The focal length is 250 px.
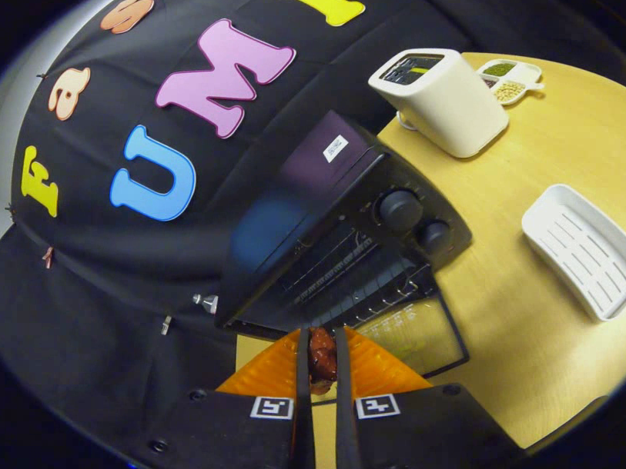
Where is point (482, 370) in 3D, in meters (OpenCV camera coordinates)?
(0.177, 0.169, 0.182)

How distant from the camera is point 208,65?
1.678 feet

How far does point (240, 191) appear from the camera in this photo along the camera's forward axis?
2.566ft

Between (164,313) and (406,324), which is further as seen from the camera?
(164,313)

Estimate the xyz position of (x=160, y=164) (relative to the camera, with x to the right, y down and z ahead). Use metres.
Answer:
(-0.496, -0.254, 0.681)

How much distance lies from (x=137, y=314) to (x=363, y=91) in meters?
1.33

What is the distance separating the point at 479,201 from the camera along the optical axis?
0.27 m

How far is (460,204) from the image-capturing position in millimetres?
298

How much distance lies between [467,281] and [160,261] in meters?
0.99

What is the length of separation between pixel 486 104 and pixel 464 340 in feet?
1.10

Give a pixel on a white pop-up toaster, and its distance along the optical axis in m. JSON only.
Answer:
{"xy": [443, 98], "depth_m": 0.228}

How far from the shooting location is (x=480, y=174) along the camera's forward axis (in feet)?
0.92

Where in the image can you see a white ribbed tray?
(581, 250)

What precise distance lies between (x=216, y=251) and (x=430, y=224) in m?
0.83

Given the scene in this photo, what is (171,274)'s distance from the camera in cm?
90.5

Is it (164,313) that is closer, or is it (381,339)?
(381,339)

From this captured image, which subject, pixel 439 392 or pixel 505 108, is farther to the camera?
pixel 505 108

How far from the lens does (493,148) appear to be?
0.27 metres

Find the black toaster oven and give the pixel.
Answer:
(328, 234)

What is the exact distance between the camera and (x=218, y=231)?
861 millimetres
